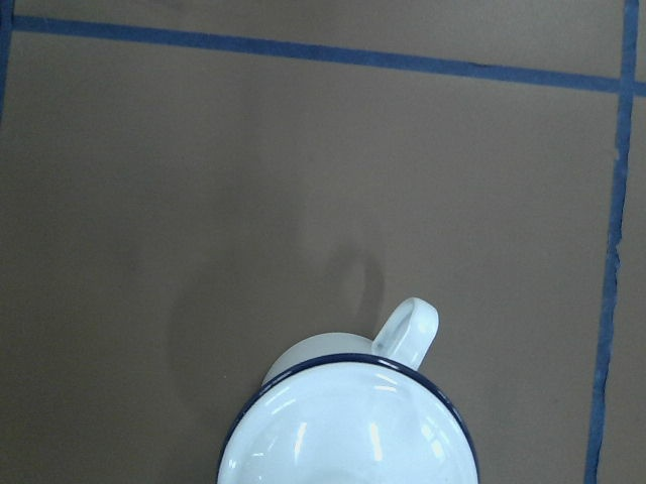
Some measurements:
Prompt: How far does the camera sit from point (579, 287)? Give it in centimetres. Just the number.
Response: 29.6

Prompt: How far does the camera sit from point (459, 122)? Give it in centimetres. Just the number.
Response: 29.6

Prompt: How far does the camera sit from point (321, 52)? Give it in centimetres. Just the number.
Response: 29.5

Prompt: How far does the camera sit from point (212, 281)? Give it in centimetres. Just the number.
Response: 29.1

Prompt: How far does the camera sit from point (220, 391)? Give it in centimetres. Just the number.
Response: 28.9

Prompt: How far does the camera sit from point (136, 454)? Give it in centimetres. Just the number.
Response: 28.7

